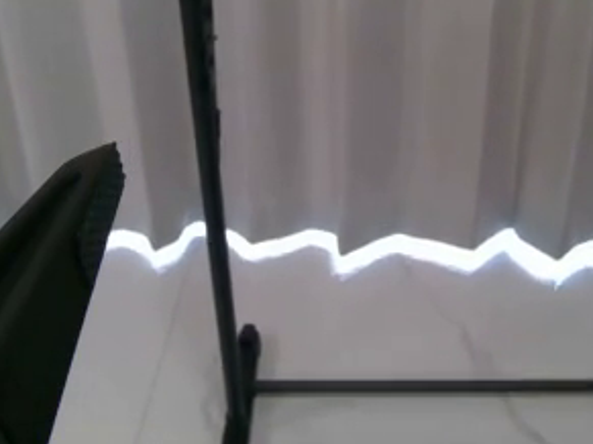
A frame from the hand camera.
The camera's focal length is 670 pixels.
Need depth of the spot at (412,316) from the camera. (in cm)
117.9

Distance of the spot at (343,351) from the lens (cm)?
112.1

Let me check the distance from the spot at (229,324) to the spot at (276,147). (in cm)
43.1

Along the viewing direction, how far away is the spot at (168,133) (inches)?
46.5

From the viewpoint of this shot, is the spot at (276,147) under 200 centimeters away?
Yes

